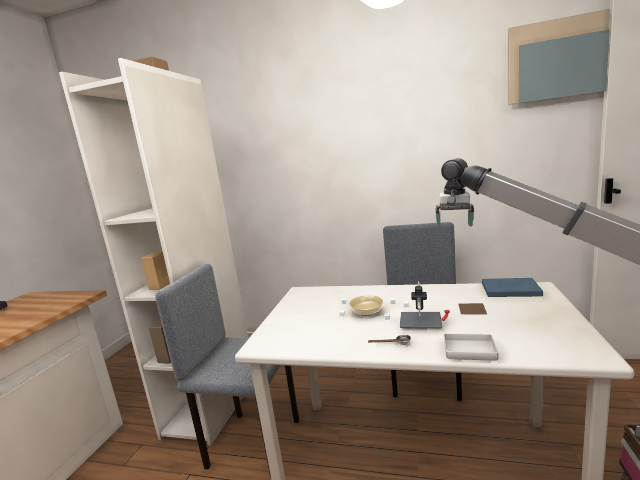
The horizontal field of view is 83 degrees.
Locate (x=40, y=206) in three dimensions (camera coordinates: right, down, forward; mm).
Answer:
(-2046, -245, 2670)

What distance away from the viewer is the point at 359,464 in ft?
5.756

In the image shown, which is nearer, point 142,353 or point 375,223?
point 142,353

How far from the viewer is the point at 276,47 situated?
7.903 feet

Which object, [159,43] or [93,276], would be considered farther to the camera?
[93,276]

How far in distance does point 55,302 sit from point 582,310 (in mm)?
3164

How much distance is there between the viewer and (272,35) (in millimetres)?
2395

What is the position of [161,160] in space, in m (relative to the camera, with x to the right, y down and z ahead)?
(-0.747, -0.375, 1.720)

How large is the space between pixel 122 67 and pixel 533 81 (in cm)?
207.3

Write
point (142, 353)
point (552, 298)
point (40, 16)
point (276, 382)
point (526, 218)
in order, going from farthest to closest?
point (40, 16) → point (276, 382) → point (526, 218) → point (142, 353) → point (552, 298)

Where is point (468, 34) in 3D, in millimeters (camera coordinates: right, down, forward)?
(865, -1197, 2125)

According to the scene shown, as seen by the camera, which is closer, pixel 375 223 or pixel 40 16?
pixel 375 223

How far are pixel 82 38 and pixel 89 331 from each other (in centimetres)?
219.4

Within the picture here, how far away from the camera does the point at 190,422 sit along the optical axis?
2.120 meters

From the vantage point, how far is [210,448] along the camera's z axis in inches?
77.44

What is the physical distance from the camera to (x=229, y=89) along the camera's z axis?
2.561 m

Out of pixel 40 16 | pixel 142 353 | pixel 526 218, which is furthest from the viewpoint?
pixel 40 16

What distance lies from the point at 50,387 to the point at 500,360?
6.726 feet

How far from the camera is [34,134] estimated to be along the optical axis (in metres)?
2.656

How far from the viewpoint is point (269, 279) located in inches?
113.49

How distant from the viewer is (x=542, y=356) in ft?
3.823

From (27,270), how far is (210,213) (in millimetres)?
1540

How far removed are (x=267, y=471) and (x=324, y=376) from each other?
0.773 m
